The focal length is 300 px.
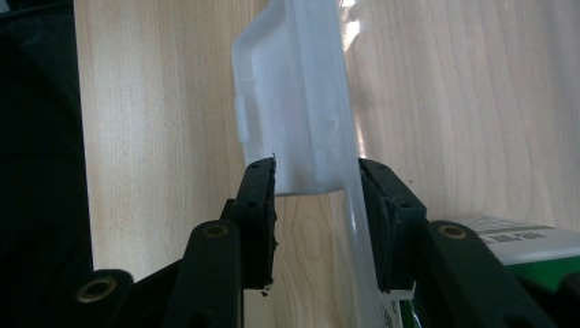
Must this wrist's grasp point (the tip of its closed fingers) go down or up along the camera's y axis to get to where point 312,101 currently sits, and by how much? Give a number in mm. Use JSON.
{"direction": "up", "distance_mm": 24}

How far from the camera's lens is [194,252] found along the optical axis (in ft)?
0.204

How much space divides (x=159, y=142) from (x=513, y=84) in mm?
214

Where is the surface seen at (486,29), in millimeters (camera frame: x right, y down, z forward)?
(118, -81, 177)

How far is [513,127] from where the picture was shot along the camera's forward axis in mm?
173

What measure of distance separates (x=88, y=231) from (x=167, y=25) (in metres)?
0.186

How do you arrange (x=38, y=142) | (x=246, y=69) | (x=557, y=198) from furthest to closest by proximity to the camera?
1. (x=38, y=142)
2. (x=557, y=198)
3. (x=246, y=69)

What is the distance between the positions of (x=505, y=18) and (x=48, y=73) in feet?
1.175

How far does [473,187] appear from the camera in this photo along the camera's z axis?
6.76 inches

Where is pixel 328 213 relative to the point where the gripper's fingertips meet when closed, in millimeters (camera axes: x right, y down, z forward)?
(14, 23, 61)

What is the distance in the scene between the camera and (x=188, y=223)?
17.5 cm

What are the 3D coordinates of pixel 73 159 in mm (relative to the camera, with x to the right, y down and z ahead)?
(-181, -4, 247)

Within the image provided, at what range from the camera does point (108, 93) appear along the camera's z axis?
180mm

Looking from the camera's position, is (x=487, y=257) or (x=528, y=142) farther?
(x=528, y=142)

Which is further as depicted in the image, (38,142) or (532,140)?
(38,142)

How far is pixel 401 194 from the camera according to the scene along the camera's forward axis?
0.079 metres

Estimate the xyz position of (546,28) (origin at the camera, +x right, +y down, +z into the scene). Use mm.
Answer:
(153, -81, 176)

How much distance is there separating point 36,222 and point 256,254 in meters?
0.238

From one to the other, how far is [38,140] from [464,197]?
1.021 ft

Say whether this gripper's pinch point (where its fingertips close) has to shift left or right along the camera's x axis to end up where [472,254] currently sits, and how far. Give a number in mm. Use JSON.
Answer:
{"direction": "right", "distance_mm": 29}

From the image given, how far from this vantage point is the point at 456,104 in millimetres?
175

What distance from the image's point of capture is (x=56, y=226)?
9.22 inches

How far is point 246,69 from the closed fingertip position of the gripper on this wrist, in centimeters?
5.5

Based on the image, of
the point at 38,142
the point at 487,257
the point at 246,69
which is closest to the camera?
the point at 487,257

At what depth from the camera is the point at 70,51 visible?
274mm

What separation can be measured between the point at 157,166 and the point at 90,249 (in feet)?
0.472

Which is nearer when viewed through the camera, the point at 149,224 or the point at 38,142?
the point at 149,224
